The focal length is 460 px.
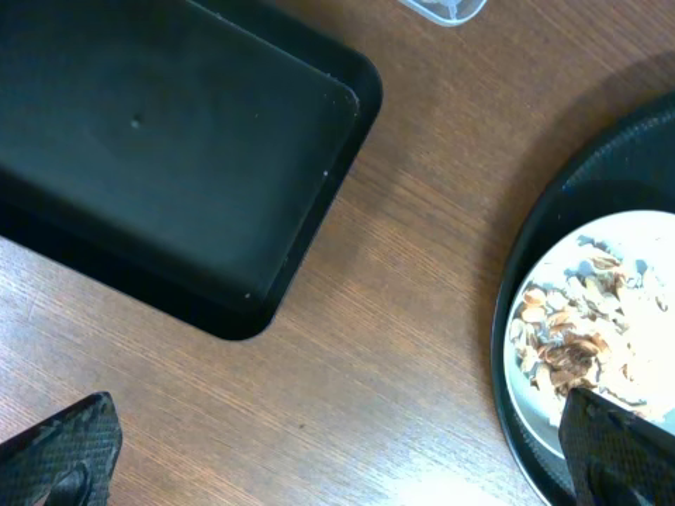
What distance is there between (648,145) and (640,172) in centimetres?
1.9

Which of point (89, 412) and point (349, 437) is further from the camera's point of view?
point (349, 437)

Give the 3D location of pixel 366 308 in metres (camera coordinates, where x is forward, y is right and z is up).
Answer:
(0.324, 0.020, -0.039)

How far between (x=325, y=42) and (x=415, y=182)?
0.11 metres

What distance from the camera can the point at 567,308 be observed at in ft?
1.04

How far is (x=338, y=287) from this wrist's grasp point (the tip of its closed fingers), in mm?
226

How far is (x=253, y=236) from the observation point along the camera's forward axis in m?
0.31

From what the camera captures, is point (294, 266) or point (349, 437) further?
point (349, 437)

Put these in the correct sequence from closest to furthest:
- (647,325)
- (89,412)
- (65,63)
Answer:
1. (89,412)
2. (65,63)
3. (647,325)

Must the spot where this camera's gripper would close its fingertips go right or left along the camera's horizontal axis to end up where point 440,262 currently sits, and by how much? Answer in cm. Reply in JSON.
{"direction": "right", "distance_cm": 7.3}

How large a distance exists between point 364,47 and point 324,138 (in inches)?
2.62

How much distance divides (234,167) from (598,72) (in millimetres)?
262

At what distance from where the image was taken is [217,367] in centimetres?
32.3

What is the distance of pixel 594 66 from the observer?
31.4 centimetres

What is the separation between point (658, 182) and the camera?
0.32 metres

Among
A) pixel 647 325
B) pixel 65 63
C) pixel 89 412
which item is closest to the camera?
pixel 89 412

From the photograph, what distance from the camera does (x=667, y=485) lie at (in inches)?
2.55

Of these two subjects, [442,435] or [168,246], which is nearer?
[168,246]

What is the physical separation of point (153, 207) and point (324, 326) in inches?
5.58

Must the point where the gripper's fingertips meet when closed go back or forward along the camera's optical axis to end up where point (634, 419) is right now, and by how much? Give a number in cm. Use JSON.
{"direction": "back", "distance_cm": 2.0}

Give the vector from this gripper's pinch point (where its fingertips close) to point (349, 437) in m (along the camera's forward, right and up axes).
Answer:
(0.238, 0.008, -0.101)

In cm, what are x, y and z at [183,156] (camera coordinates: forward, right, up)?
(30.5, -10.3, 6.4)

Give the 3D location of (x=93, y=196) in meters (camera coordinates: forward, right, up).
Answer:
(0.305, -0.163, 0.038)

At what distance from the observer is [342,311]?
323 millimetres

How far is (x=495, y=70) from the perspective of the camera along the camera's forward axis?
31.1cm

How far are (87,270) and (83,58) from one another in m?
0.14

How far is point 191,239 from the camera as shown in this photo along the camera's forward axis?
0.31 m
